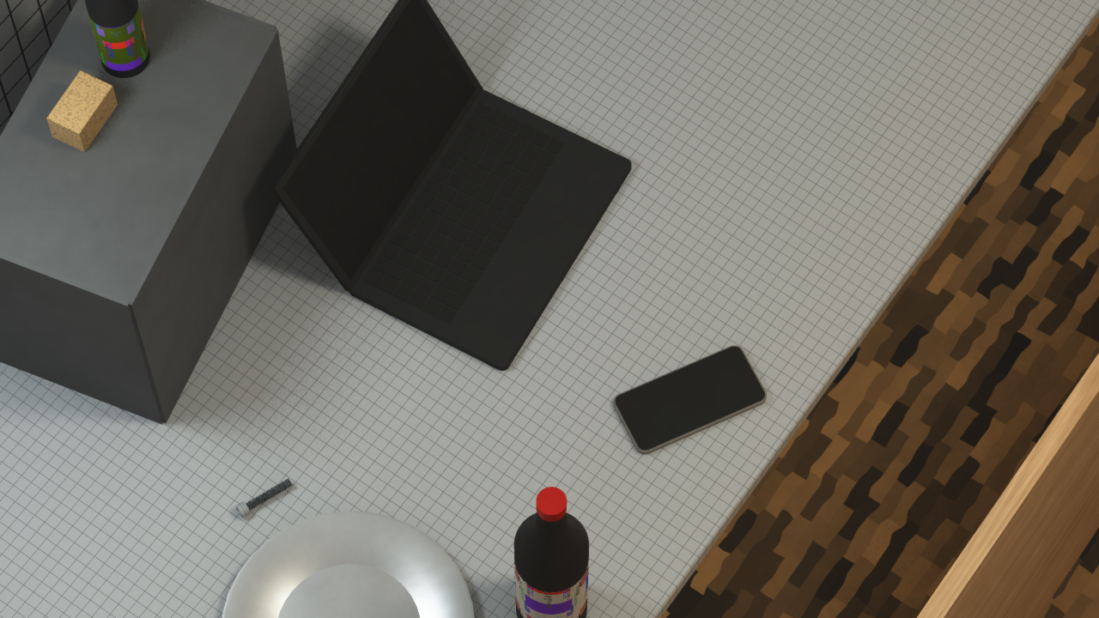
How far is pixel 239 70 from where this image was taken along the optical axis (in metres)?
3.093

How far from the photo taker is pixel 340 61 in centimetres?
344.0

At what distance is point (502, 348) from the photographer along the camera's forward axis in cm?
326.3

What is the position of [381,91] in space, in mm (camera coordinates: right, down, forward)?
(-187, -242, 3270)

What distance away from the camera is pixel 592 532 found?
317.8cm

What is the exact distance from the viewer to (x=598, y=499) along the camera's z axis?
3195mm

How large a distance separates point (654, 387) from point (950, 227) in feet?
3.028

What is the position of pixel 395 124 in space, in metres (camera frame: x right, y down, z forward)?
(-0.173, -0.206, 3.299)

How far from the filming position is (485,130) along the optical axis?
3384 mm

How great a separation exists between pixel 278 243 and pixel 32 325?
0.331m

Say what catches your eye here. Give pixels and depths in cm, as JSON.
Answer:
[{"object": "bolt", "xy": [262, 498], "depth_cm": 318.5}, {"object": "laptop", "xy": [445, 192], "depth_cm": 334.8}]

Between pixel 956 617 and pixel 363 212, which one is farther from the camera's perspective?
pixel 363 212

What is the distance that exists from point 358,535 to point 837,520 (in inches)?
35.23

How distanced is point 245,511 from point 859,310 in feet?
2.363

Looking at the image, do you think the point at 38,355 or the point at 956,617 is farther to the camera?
the point at 38,355

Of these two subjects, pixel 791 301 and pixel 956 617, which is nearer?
pixel 956 617

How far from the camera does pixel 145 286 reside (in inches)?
117.83

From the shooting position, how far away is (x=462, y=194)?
3347mm
